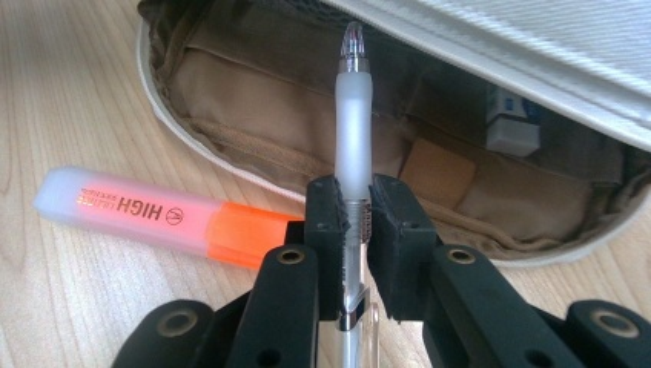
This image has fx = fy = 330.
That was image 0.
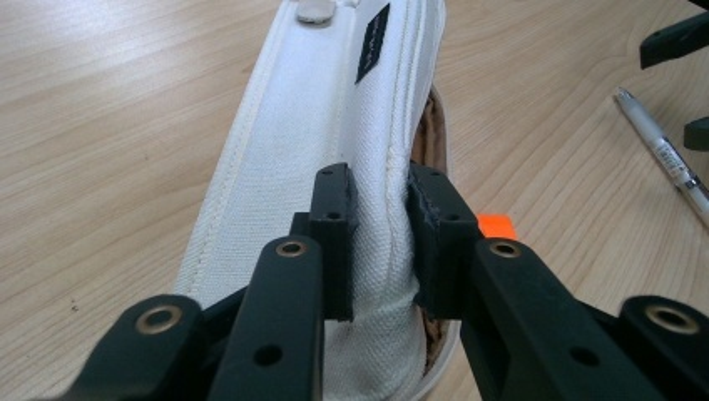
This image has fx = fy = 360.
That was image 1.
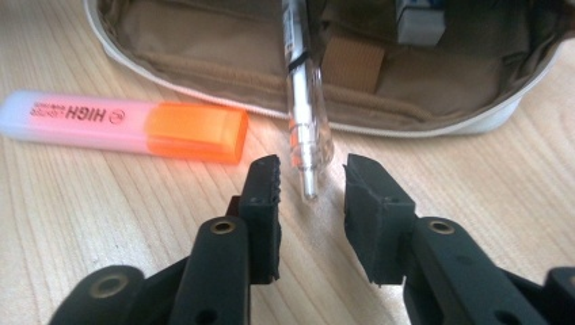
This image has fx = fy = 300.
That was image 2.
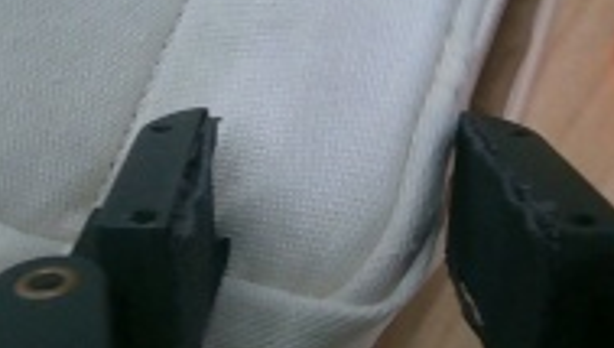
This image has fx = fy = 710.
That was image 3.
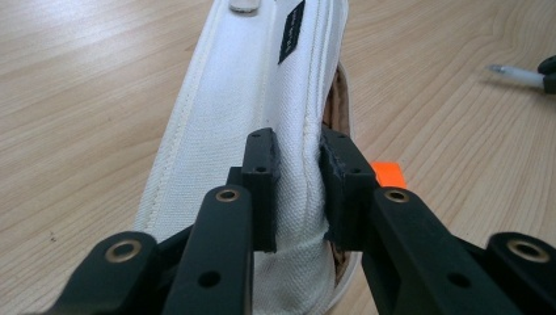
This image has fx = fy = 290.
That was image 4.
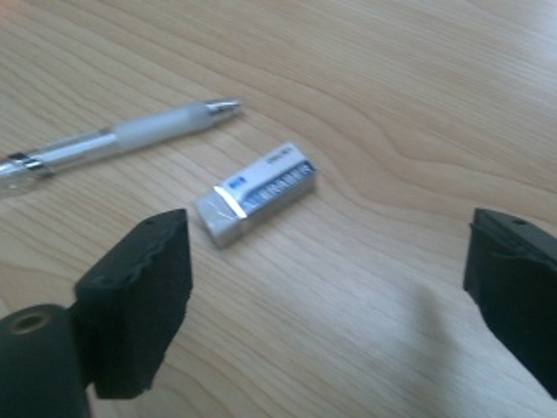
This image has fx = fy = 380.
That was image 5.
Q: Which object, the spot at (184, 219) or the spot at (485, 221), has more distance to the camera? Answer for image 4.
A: the spot at (485, 221)
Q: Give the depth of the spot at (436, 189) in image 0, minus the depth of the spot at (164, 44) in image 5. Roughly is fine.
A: -6 cm
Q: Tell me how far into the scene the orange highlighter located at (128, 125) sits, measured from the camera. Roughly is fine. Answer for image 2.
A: ~13 cm
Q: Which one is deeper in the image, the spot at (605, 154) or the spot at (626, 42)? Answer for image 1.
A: the spot at (626, 42)
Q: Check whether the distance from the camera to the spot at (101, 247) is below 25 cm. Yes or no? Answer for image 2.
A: yes
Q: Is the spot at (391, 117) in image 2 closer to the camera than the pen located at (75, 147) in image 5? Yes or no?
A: yes
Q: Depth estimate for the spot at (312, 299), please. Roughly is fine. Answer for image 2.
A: ~11 cm
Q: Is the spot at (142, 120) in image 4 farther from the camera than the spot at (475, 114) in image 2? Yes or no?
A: yes
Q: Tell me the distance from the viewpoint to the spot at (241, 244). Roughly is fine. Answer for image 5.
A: ~14 cm
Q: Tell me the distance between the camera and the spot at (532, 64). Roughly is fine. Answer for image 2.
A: ~12 cm
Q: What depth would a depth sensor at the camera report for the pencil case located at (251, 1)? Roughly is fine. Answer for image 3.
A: ~13 cm
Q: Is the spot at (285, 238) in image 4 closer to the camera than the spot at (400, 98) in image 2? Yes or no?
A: yes
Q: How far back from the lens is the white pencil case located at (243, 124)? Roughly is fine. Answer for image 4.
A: ~19 cm
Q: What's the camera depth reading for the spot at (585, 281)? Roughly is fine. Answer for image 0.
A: ~13 cm
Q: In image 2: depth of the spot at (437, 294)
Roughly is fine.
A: ~6 cm
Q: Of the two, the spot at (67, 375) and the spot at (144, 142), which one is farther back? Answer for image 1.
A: the spot at (144, 142)
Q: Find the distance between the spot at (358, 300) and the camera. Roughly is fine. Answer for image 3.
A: ~10 cm
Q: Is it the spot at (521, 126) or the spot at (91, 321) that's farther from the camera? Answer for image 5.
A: the spot at (521, 126)
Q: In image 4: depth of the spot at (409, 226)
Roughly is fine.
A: ~6 cm
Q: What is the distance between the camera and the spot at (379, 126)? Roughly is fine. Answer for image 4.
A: ~22 cm
